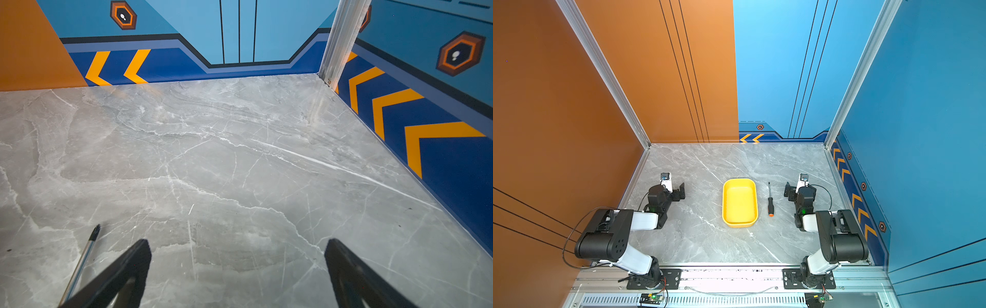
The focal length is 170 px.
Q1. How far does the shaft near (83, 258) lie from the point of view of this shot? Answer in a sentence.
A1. The shaft near (83, 258) sits about 0.156 meters away.

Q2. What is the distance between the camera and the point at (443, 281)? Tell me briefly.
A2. Around 0.147 meters.

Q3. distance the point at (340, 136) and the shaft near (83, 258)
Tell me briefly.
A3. Around 0.336 meters, point to point.

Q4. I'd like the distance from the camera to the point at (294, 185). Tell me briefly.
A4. Estimated at 0.211 meters.

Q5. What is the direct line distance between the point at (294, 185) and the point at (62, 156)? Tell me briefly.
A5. Just about 0.319 meters.

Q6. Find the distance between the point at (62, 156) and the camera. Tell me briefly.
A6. 0.242 meters, roughly.

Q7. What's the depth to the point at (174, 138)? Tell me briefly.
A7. Looks like 0.265 meters.

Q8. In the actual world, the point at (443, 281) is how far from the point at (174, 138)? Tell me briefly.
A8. 0.324 meters

